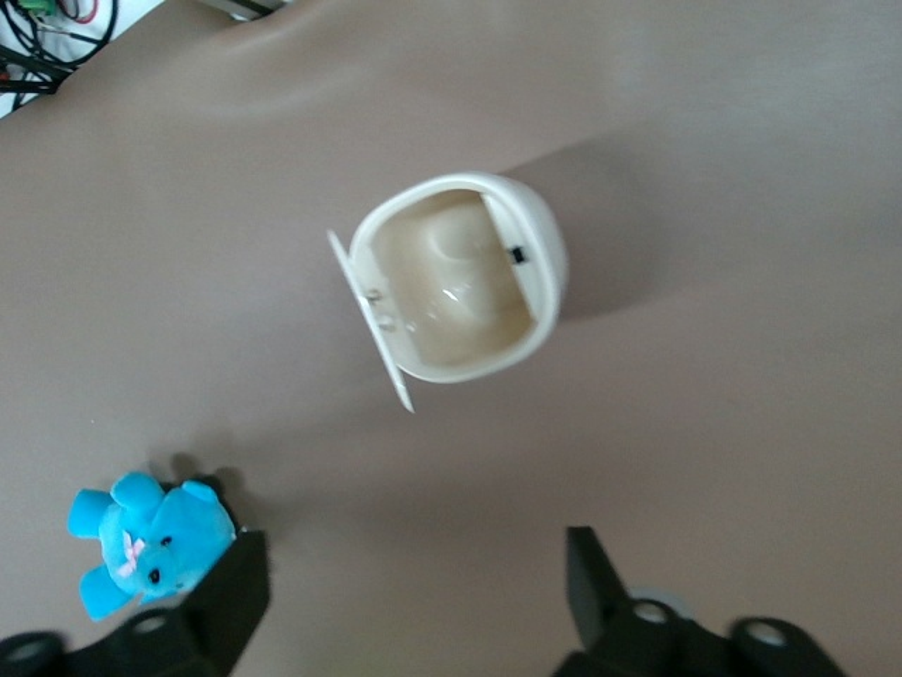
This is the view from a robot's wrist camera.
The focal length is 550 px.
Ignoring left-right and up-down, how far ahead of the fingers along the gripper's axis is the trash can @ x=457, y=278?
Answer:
0.331 meters.
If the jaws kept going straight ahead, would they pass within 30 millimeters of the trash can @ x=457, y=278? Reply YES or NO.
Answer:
NO.
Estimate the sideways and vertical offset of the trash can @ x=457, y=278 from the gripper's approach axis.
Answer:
Right 0.008 meters, up 0.065 meters.
